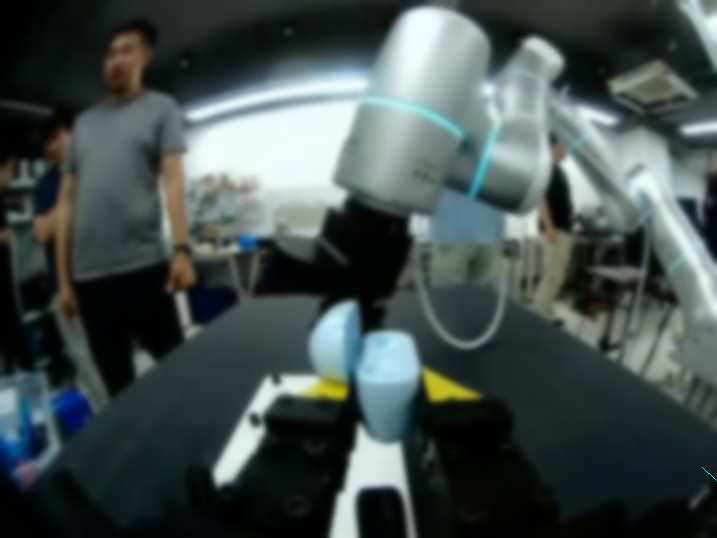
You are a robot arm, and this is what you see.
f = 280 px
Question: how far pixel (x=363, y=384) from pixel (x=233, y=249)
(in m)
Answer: 2.9 m

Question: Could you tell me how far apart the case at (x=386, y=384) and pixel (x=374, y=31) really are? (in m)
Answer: 3.4 m

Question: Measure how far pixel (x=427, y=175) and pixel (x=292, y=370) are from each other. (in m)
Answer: 0.3 m

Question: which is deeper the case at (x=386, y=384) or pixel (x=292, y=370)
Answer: pixel (x=292, y=370)

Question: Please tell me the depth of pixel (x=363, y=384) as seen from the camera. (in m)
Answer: 0.1 m

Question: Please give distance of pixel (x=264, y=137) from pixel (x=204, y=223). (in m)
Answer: 1.3 m

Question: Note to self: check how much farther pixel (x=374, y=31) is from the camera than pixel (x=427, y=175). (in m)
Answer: 2.0 m

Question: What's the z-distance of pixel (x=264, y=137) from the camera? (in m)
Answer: 3.0 m

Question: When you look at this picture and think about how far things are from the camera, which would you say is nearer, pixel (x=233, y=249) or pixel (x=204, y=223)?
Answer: pixel (x=233, y=249)

